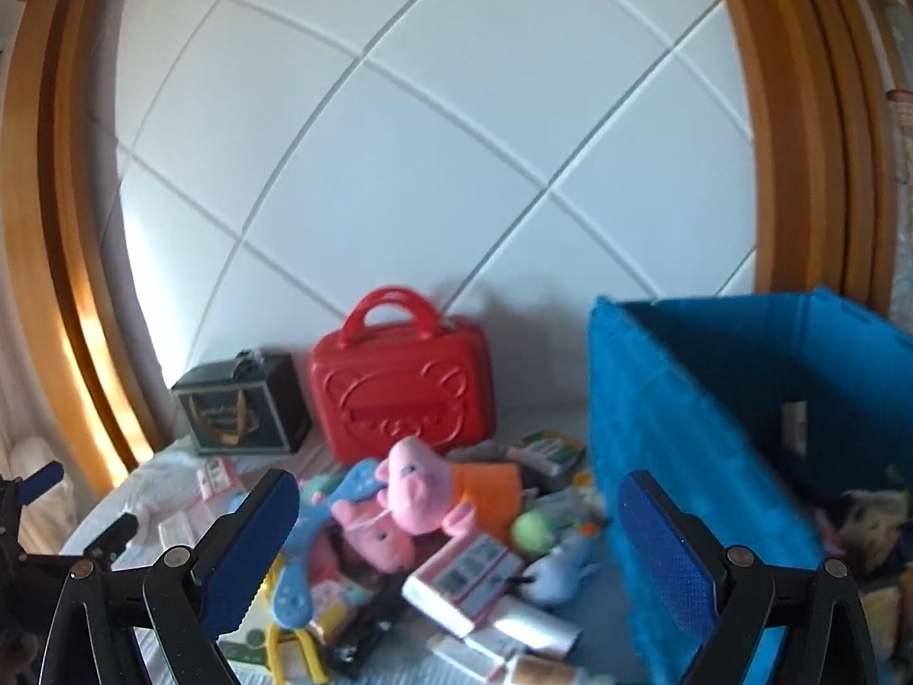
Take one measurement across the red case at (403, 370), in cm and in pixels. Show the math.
Physical size ≈ 29.7 cm
Edge pixels: (308, 383), (490, 360)
Size in pixels = √((490 − 308)² + (383 − 360)²) = 183 px
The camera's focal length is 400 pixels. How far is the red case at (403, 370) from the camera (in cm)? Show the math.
Depth = focal length × physical size ÷ size in pixels = 400 × 29.7 ÷ 183 = 64.9 cm
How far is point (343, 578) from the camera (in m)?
0.417
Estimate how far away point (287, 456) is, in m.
0.734
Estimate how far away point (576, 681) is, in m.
0.259
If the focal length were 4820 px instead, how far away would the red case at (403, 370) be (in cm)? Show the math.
Depth = focal length × physical size ÷ size in pixels = 4820 × 29.7 ÷ 183 = 782.3 cm
